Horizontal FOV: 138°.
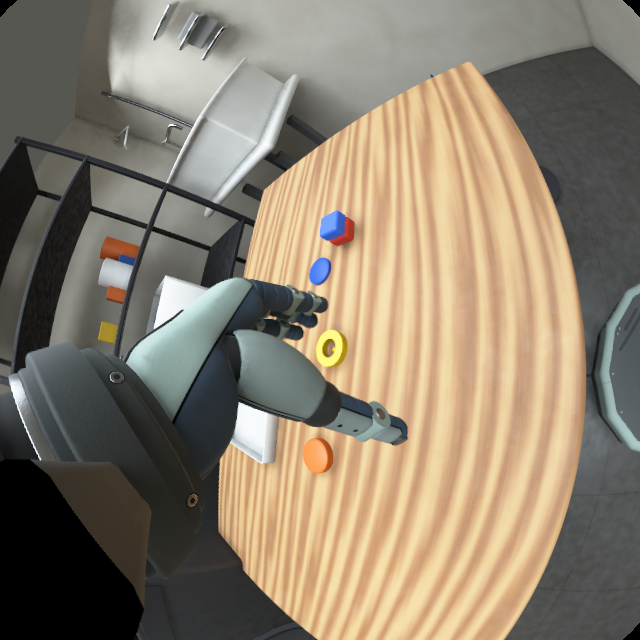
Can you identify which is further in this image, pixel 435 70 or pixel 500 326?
pixel 435 70

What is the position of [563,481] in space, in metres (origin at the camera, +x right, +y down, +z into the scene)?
(0.273, 0.181, 0.167)

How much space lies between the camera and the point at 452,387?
31.2 centimetres

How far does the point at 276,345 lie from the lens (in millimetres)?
84

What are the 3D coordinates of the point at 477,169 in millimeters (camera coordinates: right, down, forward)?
(258, -247, 333)

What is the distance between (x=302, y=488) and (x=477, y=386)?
390 millimetres

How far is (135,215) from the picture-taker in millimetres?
1866

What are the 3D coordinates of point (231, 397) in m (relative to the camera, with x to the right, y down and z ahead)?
(-0.025, 0.022, 0.070)

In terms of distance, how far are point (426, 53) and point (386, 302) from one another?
195.2 centimetres

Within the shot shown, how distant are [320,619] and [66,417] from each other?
2.304 ft

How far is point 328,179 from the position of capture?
649 millimetres

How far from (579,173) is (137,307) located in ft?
9.910

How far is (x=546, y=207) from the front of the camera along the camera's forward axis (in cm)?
24.4

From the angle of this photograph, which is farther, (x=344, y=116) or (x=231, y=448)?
(x=344, y=116)

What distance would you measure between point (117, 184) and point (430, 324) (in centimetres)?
274.7

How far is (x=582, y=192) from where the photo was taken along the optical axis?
2.126 feet

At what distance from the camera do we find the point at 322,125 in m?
1.852

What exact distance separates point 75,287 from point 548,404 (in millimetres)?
2596

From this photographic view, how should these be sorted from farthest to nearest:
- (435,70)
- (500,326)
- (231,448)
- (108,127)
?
(108,127)
(435,70)
(231,448)
(500,326)

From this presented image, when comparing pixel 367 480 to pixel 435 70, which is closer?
pixel 367 480

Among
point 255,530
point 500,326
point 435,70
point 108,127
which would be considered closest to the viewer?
point 500,326

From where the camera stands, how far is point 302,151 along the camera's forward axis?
7.153 feet

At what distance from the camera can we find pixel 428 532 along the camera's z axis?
0.266m
